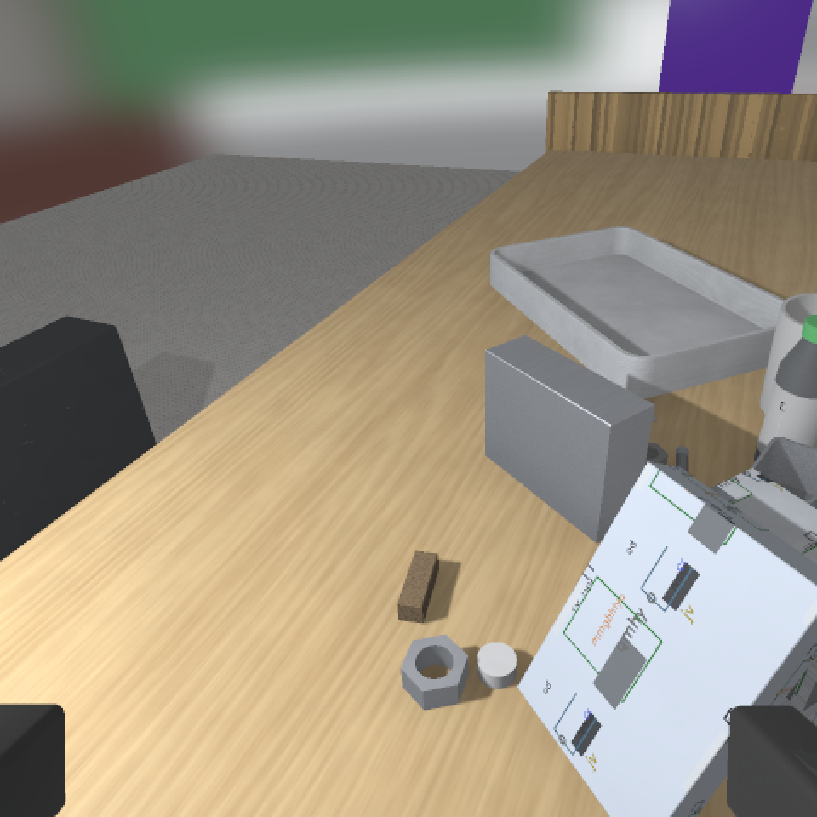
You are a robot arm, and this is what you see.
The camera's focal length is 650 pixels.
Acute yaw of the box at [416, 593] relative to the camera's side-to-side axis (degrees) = 75
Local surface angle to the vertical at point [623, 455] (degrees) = 0
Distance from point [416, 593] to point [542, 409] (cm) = 17.6
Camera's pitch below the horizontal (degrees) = 33
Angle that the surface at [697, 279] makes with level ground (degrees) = 89
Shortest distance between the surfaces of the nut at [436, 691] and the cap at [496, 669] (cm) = 0.6
